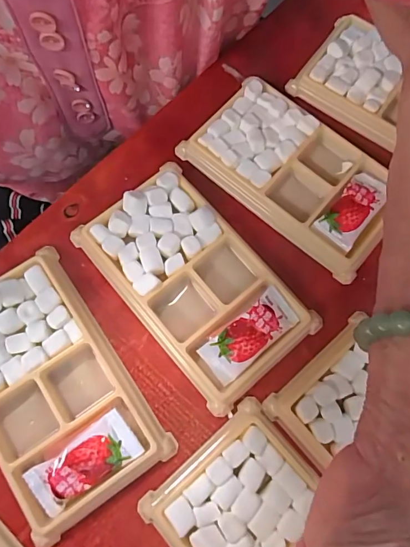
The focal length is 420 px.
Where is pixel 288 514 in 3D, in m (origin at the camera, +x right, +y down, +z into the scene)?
(0.041, 0.118, 0.208)

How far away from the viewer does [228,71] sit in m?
0.296

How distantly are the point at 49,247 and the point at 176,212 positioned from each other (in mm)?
80

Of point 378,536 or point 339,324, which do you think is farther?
point 339,324

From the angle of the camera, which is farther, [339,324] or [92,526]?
[339,324]

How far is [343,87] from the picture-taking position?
281 mm

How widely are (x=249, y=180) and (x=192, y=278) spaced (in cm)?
7.2

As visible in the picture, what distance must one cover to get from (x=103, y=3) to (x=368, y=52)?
0.181 meters

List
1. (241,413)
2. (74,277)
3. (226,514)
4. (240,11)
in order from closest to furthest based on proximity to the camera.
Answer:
1. (226,514)
2. (241,413)
3. (74,277)
4. (240,11)

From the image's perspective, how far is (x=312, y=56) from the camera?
11.59 inches

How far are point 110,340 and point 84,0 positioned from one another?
0.179 meters

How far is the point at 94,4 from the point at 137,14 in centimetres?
3.4

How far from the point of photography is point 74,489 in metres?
0.209

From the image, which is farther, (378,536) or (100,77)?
(100,77)

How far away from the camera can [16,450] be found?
222 mm

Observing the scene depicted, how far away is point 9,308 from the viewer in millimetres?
236

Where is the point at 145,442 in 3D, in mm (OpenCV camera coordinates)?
(-30, 86, 215)

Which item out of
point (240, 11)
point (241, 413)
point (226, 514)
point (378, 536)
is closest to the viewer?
point (378, 536)

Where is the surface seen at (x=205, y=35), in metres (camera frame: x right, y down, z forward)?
(0.000, -0.153, 0.268)

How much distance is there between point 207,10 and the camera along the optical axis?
25.1 centimetres

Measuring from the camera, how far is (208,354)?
0.228 m

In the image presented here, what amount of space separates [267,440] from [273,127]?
0.190 m

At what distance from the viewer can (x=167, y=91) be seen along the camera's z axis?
0.964 feet
